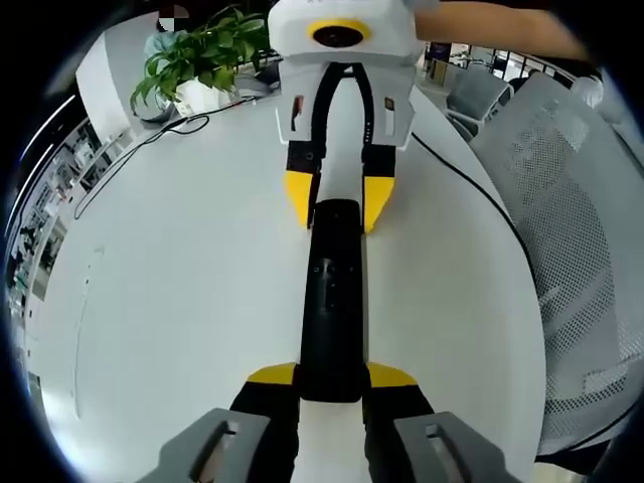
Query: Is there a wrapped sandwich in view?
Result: No
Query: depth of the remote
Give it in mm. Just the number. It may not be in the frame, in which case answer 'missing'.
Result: 129
